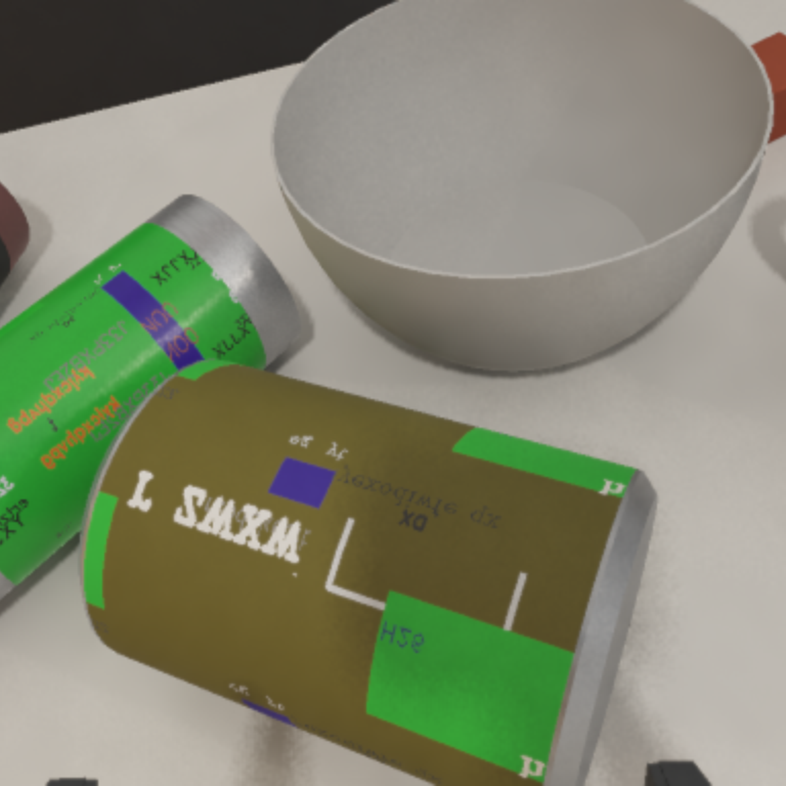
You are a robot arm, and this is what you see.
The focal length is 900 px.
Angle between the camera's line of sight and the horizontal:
52°
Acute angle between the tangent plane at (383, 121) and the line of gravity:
20°
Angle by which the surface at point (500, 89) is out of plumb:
23°
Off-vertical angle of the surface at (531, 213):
90°
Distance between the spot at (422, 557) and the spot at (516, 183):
19.5 centimetres
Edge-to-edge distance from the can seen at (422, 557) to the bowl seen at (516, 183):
2.7 centimetres
